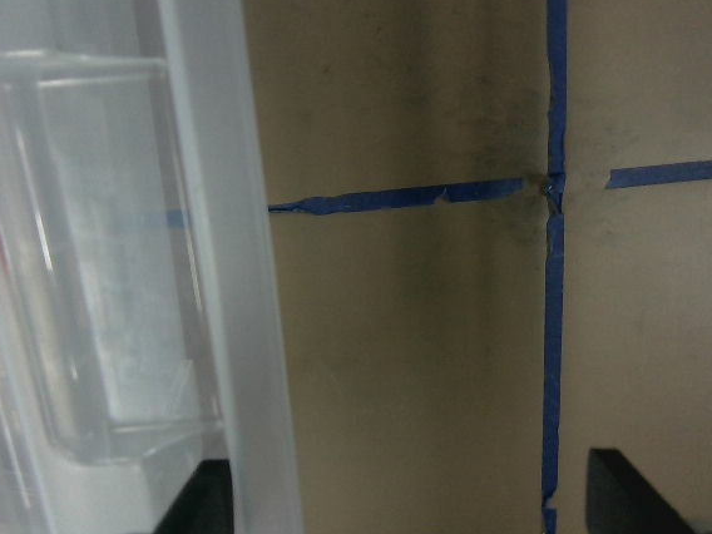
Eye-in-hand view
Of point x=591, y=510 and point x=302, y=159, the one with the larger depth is point x=302, y=159.
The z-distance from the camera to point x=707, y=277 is 32 centimetres.
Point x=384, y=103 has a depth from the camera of 29 centimetres.
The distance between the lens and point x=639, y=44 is 28 centimetres.
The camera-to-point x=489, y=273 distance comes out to 31 centimetres.
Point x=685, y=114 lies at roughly 29 centimetres from the camera.
